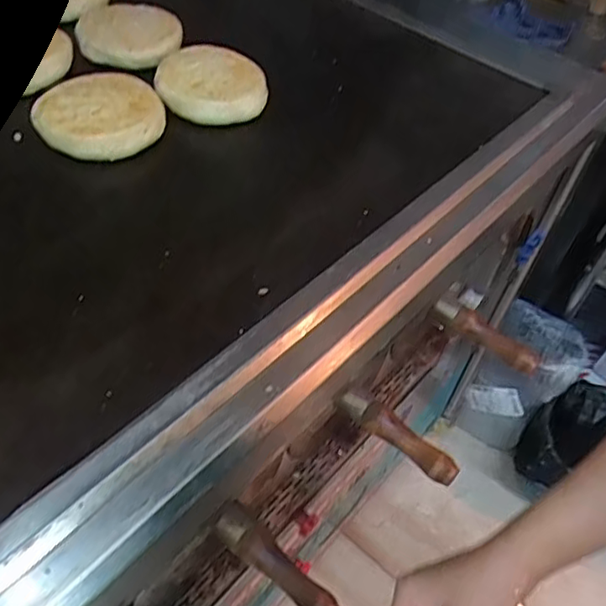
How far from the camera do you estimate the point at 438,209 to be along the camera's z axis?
575 mm

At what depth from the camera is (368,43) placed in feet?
2.60

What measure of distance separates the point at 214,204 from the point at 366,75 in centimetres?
29.3

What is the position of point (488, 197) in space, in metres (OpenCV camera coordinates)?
(0.187, -0.107, 0.615)

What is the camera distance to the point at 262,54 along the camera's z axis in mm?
844

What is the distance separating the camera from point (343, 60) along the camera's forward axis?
786 millimetres

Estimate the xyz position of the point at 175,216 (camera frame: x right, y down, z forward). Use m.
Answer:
(-0.118, -0.080, 0.563)

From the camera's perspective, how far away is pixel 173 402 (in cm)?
42.6

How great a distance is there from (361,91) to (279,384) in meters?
0.42

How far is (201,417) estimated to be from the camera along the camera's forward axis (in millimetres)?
421

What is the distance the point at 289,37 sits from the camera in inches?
33.17

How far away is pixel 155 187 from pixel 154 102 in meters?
0.11

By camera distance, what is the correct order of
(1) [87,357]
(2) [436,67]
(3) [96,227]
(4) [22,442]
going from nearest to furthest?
(4) [22,442] → (1) [87,357] → (3) [96,227] → (2) [436,67]

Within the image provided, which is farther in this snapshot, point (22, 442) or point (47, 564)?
point (22, 442)

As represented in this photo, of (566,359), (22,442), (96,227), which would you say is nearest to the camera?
(22,442)

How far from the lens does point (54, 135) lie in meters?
0.60

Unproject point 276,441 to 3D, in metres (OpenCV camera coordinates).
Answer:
(-0.030, 0.156, 0.686)

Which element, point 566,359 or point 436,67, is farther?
point 566,359

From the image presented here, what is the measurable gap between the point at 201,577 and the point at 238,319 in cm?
34.9

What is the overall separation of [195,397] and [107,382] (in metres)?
0.07

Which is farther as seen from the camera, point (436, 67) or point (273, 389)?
point (436, 67)

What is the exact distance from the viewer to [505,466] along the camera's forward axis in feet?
4.72

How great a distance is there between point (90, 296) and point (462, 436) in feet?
3.78
